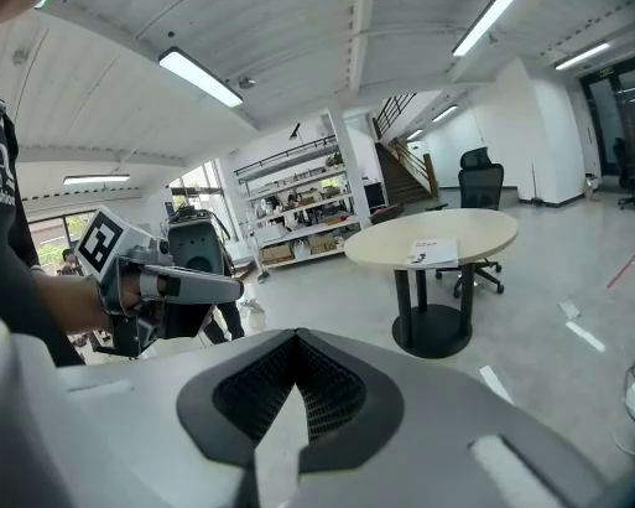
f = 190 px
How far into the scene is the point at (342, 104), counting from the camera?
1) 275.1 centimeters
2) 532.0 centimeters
1)
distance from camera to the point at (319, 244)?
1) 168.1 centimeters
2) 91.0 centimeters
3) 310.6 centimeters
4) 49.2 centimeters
3)
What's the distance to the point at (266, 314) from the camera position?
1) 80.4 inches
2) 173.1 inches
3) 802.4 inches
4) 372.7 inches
1)
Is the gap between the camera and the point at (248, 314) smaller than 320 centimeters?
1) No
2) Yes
2)
